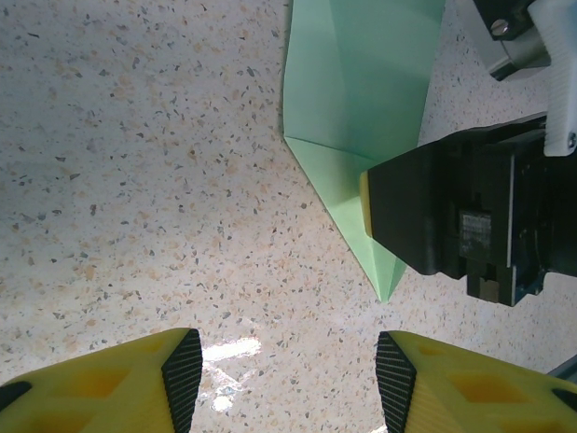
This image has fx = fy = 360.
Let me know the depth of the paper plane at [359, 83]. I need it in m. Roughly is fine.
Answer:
0.22 m.
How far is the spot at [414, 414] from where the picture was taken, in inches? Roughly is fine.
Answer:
3 in.
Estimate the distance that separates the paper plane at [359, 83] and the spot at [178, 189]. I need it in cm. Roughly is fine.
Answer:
13 cm.
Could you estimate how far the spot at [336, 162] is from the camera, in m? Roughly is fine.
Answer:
0.20 m.
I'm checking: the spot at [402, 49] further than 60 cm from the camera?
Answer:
No.
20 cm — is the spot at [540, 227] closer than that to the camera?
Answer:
Yes.
